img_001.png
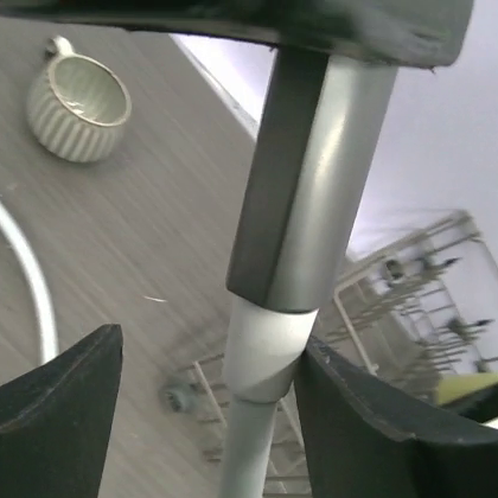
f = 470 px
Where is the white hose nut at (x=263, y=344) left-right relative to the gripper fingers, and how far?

right 0.6 inches

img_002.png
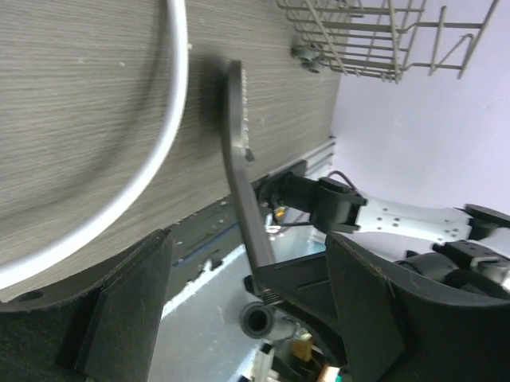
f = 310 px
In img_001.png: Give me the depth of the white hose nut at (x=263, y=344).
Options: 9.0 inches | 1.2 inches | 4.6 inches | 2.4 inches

4.6 inches

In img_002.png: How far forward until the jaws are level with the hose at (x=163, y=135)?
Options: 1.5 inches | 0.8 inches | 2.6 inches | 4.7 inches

4.7 inches

